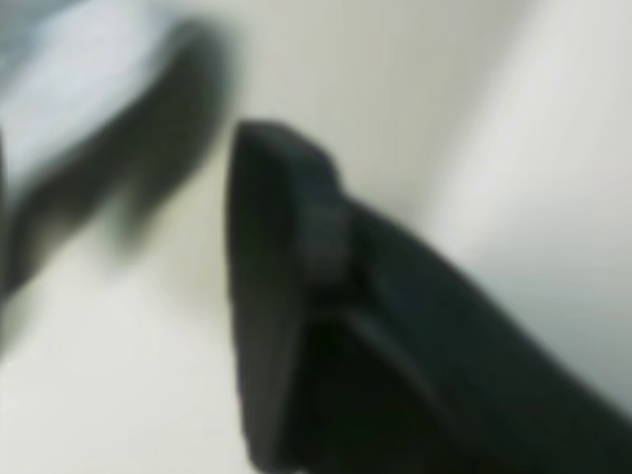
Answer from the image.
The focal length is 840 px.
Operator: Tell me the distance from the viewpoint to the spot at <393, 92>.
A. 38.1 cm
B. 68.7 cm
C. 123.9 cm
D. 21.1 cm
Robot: D
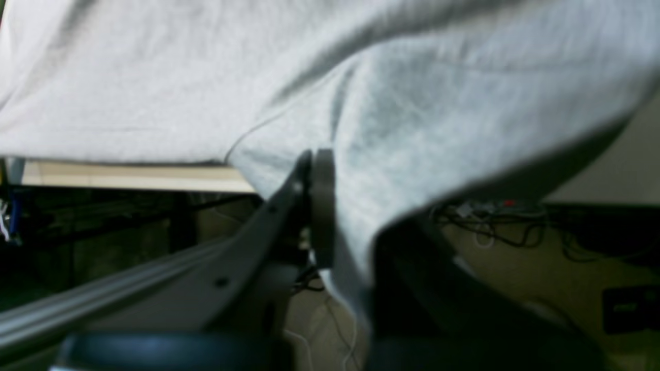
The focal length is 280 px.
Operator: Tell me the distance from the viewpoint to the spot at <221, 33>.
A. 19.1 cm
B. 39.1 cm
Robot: A
